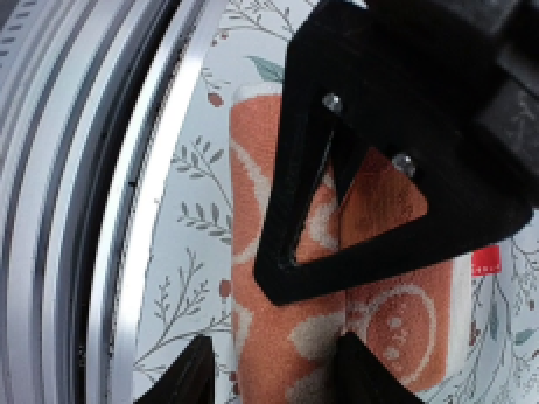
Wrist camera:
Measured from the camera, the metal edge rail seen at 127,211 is 14.3cm away.
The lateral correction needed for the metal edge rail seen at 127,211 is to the left.
